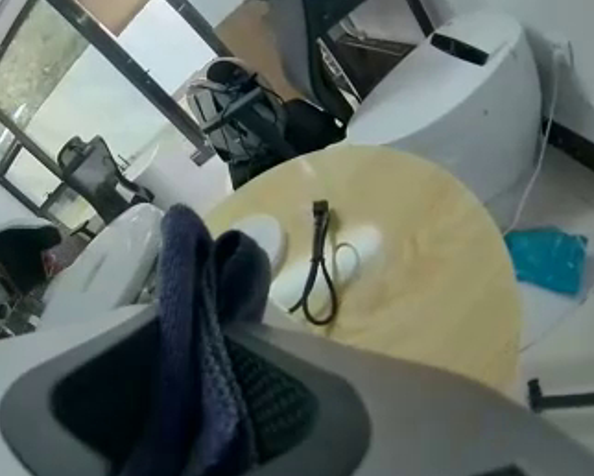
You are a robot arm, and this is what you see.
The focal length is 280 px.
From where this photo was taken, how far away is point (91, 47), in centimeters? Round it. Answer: 165 centimeters
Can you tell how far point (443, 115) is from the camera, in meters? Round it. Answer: 0.71 meters
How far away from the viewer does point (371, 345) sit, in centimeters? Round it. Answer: 29 centimeters
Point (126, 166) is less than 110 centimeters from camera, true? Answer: No
